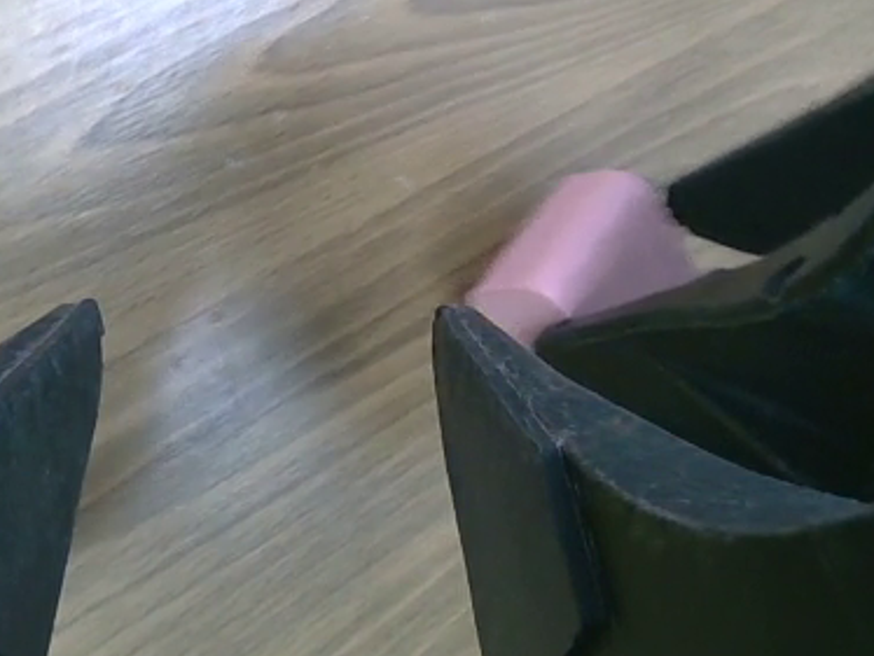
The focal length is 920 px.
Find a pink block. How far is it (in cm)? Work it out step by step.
Position in the image: (601, 246)
Opposite edges: (476, 287), (666, 215)
Size in pixels = √((666 − 476)² + (287 − 215)²) = 203 px
Actual size ≈ 4.9 cm
Depth = focal length × actual size / size in pixels = 920 × 4.9 / 203 = 22.2 cm
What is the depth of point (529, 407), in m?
0.097
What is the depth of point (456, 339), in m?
0.129
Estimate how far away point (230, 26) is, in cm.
21.0
